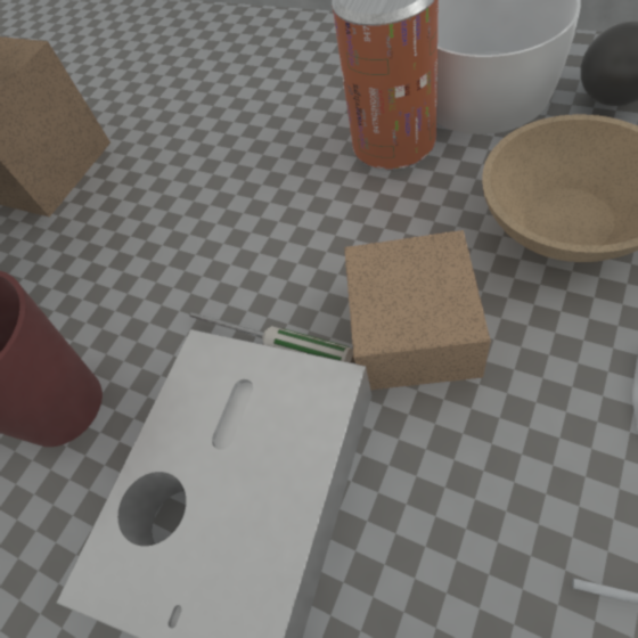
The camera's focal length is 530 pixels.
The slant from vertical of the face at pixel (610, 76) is 15°.
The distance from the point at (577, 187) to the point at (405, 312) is 7 inches.
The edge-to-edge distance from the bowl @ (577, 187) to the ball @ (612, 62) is 2 inches.
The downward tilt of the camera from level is 57°.
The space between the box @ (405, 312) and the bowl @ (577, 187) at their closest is 1 inch.
